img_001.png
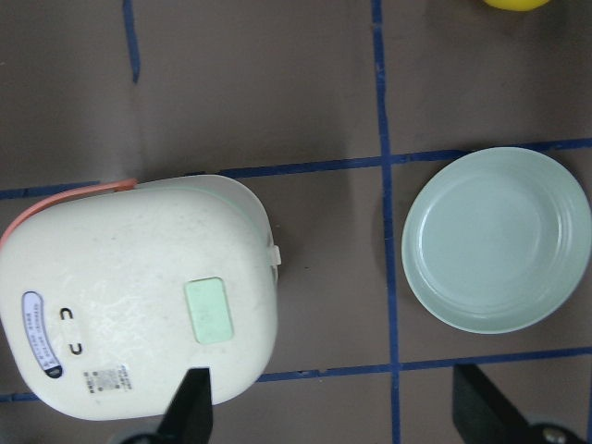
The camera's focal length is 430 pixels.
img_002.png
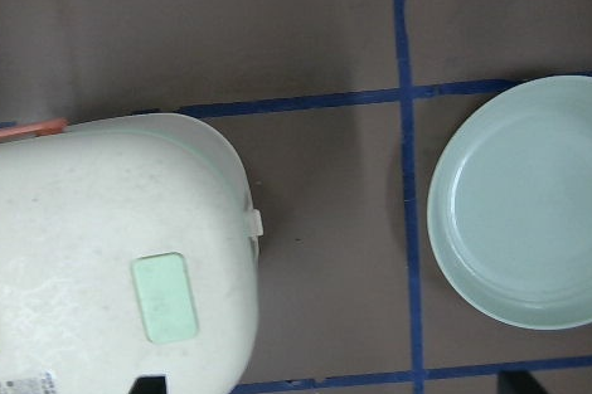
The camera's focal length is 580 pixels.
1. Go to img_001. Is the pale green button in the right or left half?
Left
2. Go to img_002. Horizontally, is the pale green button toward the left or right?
Left
